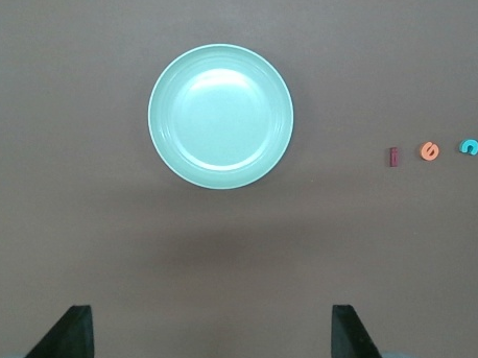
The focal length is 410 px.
The Euclidean distance from the gripper fingertips to the green plate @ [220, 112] is 42.6 cm.
